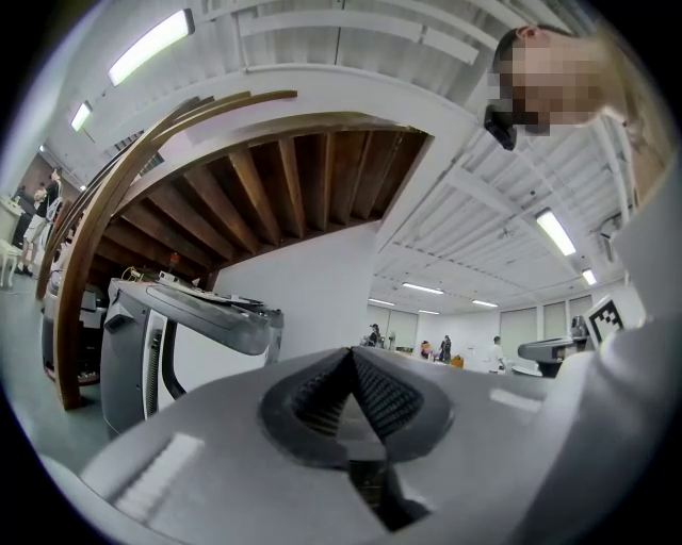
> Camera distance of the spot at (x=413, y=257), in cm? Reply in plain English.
Looking through the camera, the spot at (x=413, y=257) is about 285.0 cm away.
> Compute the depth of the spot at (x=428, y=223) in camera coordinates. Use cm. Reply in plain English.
From the lens, the spot at (x=428, y=223) is about 197.7 cm away.
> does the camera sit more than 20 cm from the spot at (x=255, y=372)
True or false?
false
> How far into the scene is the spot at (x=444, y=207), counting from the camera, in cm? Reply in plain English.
The distance between the lens and the spot at (x=444, y=207) is 164.4 cm.
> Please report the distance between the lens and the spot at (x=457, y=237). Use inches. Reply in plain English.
Measured from the camera, the spot at (x=457, y=237) is 81.4 in away.
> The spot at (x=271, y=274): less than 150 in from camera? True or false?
true
